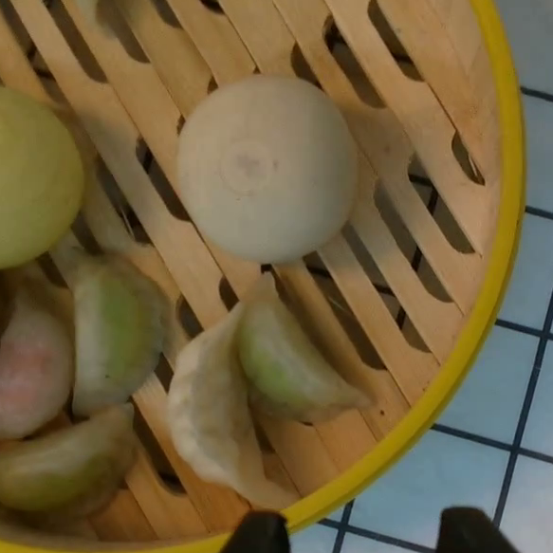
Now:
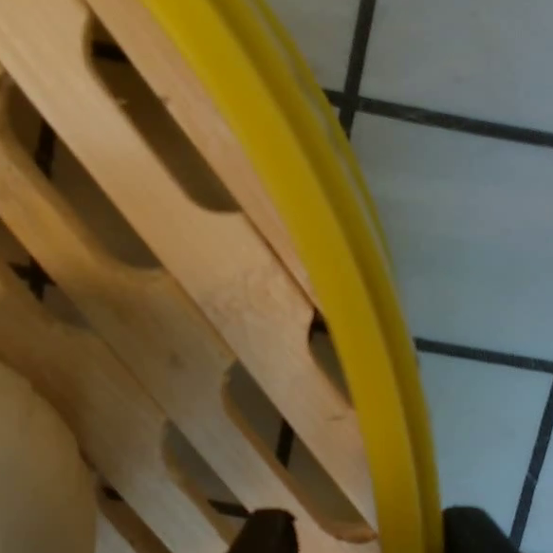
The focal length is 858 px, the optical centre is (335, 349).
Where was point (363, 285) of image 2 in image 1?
[503, 33]
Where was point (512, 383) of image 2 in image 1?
[546, 229]
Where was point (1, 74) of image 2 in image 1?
[329, 14]
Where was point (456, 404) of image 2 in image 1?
hidden
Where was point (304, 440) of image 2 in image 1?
[446, 196]
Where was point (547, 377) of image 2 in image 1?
out of view
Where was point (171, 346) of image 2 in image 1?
[386, 141]
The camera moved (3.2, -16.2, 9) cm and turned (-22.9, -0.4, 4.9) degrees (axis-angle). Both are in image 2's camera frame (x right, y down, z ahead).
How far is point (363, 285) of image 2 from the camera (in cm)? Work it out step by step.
Same point in image 1: (503, 33)
Lens distortion: small
With the camera's turn undone = (503, 33) rotated by (22.9, 0.4, -4.9) degrees = (506, -475)
Shift in y = -475 - 285 = -760 px
Pixels from centre = -475 - 349 = -824 px
Depth = (focal length · move down - pixels from centre · move ahead) / shift = (858 · (-16.2) - (-824) · 9) / (-760) = (-13899.6 - (-7416)) / (-760) = -6483.6 / (-760) = 8.5 cm
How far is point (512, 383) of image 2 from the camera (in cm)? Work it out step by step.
Same point in image 1: (546, 229)
Lens distortion: small
With the camera's turn undone = (546, 229) rotated by (22.9, 0.4, -4.9) degrees = (557, -186)
Shift in y = -186 - 383 = -569 px
Pixels from centre = -186 - 349 = -535 px
Depth = (focal length · move down - pixels from centre · move ahead) / shift = (858 · (-16.2) - (-535) · 9) / (-569) = (-13899.6 - (-4815)) / (-569) = -9084.6 / (-569) = 16.0 cm
